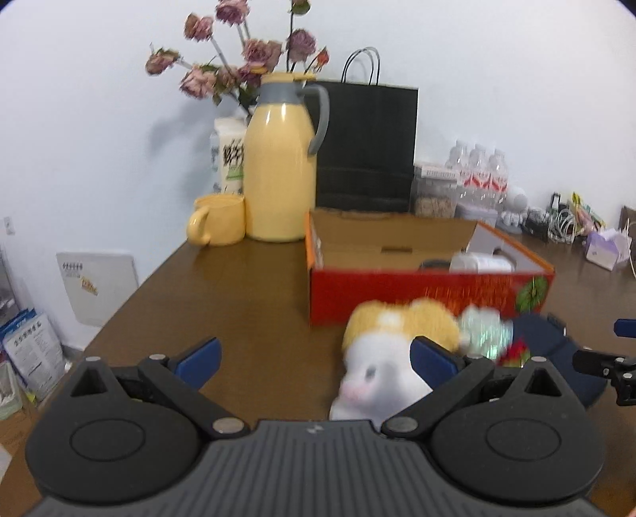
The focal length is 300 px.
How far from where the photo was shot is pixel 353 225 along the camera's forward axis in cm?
49.6

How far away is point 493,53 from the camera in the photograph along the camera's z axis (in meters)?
0.570

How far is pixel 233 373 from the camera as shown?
248 millimetres

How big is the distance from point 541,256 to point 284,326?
62.4 centimetres

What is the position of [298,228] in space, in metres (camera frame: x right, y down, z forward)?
(-0.032, -0.069, 0.541)

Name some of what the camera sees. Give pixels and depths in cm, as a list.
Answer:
- plush toy (381, 353): 18.9 cm

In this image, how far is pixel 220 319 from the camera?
32.0 centimetres

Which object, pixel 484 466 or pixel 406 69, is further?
pixel 406 69

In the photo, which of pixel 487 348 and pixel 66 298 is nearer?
pixel 487 348

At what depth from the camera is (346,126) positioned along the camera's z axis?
0.598m

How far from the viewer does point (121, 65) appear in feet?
1.940

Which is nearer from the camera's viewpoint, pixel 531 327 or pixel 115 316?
pixel 531 327

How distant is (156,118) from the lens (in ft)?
2.212

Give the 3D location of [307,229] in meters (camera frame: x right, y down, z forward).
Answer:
(-0.011, -0.048, 0.386)

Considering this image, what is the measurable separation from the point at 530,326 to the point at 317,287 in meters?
0.238

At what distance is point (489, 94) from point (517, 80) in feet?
0.430

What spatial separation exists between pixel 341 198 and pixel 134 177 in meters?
0.620

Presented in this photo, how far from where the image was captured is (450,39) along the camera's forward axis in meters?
0.568
